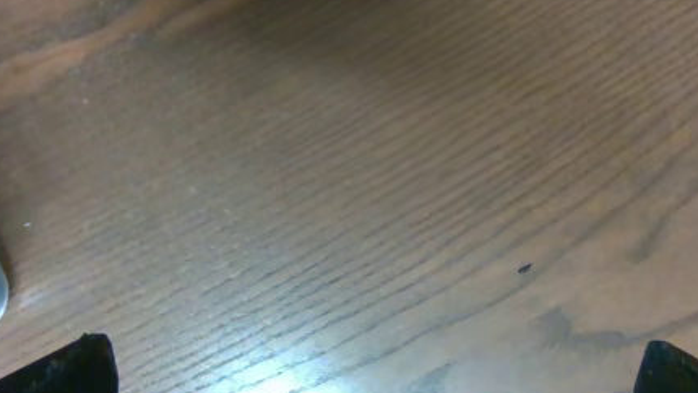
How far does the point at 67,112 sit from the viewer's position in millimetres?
219

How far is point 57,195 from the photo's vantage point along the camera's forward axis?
22.2 cm

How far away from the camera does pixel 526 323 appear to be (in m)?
0.235

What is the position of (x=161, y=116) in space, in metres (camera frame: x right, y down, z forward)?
(-0.077, -0.033, 0.220)

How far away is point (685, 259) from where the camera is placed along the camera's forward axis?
235 millimetres

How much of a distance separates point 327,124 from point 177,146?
0.205 feet

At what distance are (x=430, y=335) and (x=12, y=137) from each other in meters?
0.194

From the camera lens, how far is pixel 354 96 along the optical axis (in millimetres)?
222

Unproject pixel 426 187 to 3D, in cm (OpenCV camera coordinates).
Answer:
(3.4, -0.4, 22.7)

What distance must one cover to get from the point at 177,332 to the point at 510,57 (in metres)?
0.185

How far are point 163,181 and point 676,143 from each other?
0.740ft

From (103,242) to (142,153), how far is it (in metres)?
0.041

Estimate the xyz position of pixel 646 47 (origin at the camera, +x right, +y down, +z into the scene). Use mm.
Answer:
(132, -66, 224)

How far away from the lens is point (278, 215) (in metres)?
0.226

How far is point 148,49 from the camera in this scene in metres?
0.218

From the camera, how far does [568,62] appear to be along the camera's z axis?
0.735ft

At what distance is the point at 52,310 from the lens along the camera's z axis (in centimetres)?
22.6

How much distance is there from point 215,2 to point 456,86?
0.349 ft
